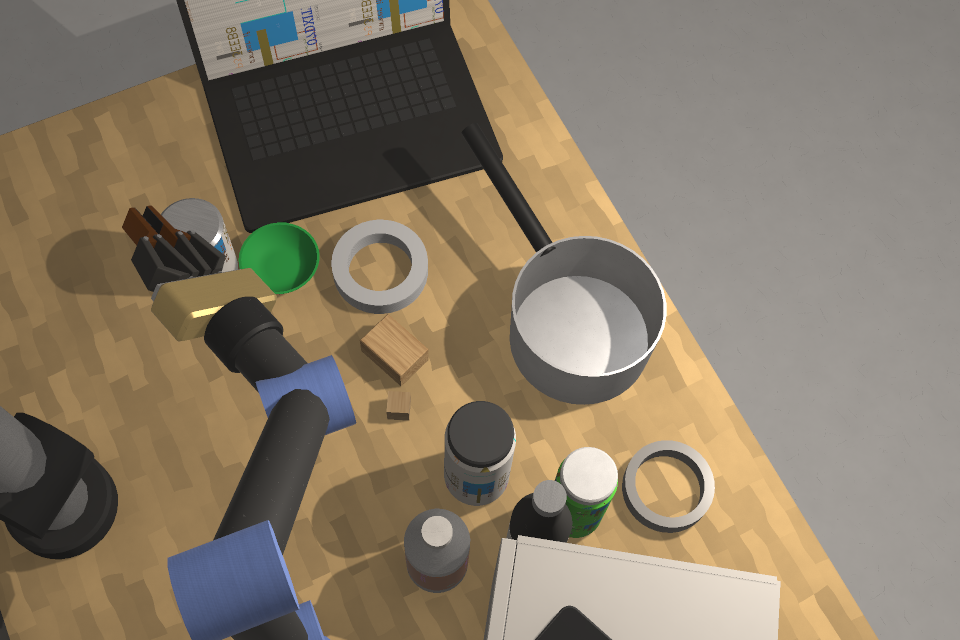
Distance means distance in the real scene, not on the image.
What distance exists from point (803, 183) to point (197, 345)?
1544mm

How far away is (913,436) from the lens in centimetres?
224.1

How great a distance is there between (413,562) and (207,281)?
13.56 inches

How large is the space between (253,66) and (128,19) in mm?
1262

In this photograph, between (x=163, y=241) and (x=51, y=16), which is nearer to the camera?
(x=163, y=241)

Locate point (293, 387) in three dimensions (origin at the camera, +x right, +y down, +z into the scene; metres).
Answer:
(-0.158, 0.057, 0.983)

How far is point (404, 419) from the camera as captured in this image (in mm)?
1311

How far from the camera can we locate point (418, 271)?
1.364m

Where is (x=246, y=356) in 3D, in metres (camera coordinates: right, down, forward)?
(-0.203, 0.032, 1.010)

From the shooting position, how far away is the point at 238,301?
1.026 m

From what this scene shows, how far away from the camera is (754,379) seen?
227.9 cm

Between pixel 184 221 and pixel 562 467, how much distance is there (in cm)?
49.9

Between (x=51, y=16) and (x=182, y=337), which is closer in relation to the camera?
(x=182, y=337)

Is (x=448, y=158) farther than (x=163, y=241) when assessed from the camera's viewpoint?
Yes

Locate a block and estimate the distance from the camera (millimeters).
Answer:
(394, 350), 1311 millimeters

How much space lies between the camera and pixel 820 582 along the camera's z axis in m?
1.254

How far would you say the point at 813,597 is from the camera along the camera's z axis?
124.7 cm

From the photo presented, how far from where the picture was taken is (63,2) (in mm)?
2595
